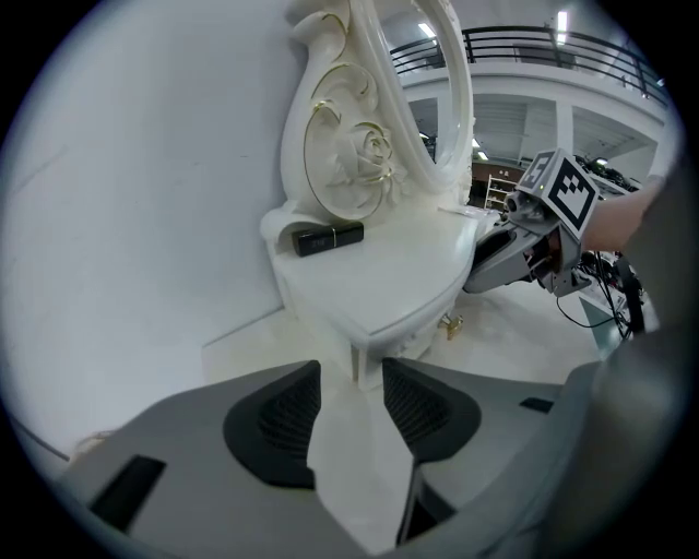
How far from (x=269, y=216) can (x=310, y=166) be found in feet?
0.206

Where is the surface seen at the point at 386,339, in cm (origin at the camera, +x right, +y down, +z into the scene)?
(1.8, 2.9, 7.4)

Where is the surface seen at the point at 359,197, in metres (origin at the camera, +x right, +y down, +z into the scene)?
(0.014, -0.097, 0.187)

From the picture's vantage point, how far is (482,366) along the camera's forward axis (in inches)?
5.55

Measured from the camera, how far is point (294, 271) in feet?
0.413

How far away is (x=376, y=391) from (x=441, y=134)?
0.658 m

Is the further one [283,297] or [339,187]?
[283,297]

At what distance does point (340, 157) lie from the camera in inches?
5.71

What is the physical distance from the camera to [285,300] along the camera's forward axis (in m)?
0.203

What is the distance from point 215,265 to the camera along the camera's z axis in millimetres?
143

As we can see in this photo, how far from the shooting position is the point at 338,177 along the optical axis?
6.16 inches

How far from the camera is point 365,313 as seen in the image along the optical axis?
0.083 metres

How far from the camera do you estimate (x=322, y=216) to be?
16.0cm

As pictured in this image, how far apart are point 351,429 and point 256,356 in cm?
12.0

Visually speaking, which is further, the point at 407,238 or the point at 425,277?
the point at 407,238

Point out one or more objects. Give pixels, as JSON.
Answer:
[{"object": "knob", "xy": [451, 324]}]

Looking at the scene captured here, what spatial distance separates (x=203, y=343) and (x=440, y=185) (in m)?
0.481

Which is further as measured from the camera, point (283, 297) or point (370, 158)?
point (283, 297)
